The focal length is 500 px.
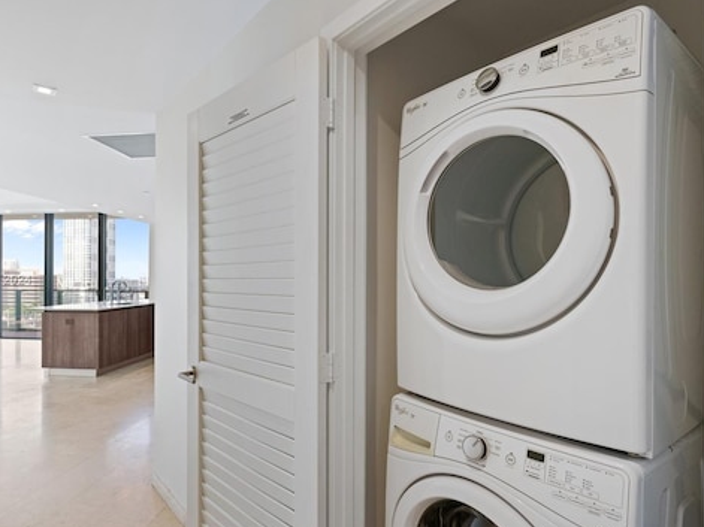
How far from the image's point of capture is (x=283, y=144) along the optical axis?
1.60 meters

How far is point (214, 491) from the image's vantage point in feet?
6.14

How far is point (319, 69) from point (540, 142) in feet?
2.30

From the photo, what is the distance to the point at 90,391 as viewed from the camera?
5.35 metres

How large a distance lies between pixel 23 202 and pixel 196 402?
819 cm

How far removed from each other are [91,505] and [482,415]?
2468 millimetres

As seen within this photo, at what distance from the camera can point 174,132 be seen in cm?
291

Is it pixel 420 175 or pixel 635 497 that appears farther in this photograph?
pixel 420 175

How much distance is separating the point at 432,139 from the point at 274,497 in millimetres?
1202

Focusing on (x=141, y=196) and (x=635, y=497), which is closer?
(x=635, y=497)

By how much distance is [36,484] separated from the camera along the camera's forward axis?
2.89 metres

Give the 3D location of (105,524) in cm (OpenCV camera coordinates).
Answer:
(-127, 135, 247)

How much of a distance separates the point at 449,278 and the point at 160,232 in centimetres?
217

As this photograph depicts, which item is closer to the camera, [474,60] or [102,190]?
[474,60]

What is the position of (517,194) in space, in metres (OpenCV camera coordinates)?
(0.50, -0.21, 1.58)

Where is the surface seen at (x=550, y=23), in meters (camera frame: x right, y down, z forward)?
(0.73, -0.89, 1.95)

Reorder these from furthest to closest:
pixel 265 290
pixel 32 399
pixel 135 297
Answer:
pixel 135 297 > pixel 32 399 > pixel 265 290

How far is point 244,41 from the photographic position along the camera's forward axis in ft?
6.97

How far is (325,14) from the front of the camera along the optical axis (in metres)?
1.61

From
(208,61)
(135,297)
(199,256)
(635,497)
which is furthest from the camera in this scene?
(135,297)

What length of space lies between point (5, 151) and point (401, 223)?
420cm

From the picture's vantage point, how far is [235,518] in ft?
5.76

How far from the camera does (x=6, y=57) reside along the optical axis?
232 centimetres
